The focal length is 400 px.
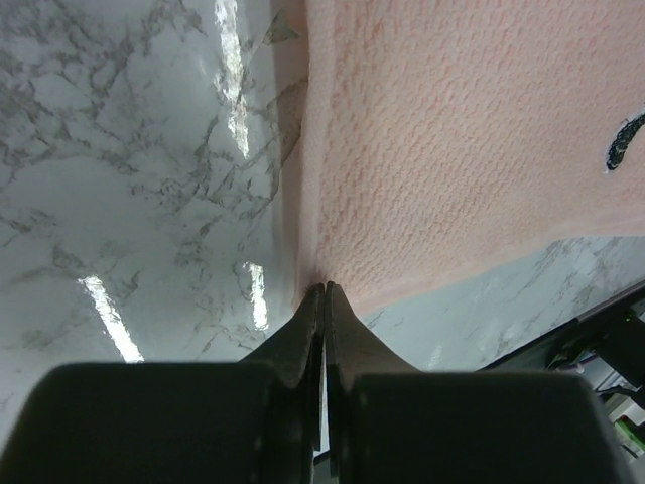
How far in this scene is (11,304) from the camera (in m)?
0.103

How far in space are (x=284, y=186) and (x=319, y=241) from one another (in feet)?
0.088

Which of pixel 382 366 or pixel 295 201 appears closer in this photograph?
pixel 382 366

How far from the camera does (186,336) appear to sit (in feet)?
0.469

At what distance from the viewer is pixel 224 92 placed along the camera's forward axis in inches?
3.78

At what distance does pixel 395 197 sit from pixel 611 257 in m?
0.291

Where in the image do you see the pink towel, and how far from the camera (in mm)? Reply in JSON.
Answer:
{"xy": [455, 132], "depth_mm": 139}

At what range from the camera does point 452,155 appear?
14.5 centimetres

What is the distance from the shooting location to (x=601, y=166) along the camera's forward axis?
20.1 cm

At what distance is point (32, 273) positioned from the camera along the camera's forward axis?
101 mm

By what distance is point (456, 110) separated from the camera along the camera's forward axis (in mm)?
133

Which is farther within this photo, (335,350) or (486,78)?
(486,78)

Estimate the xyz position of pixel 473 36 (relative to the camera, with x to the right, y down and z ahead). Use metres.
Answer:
(0.044, -0.063, 0.119)

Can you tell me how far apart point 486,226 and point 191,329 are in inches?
5.34

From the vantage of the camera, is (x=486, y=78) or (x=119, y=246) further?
(x=486, y=78)

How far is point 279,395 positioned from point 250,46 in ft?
0.269

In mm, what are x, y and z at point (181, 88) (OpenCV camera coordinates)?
(-34, -36, 91)

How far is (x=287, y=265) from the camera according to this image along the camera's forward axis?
14.5cm
